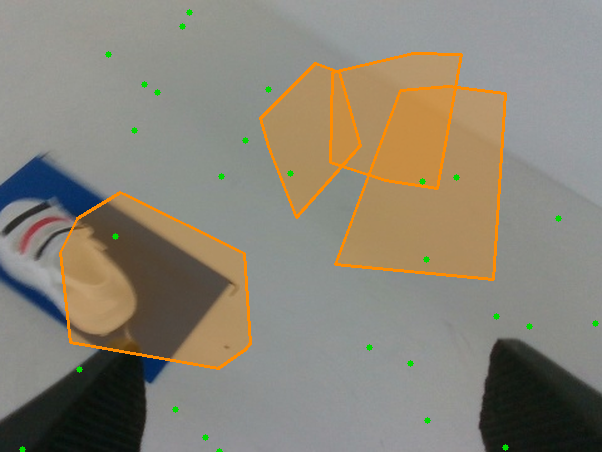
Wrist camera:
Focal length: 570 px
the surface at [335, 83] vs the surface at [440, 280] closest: The surface at [440, 280].
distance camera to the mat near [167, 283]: 45 cm.
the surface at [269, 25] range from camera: 64 cm.
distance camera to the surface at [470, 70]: 56 cm.
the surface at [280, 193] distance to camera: 51 cm.
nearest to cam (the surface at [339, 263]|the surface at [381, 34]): The surface at [339, 263].
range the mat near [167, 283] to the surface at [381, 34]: 34 cm.
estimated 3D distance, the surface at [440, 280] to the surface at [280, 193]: 16 cm.
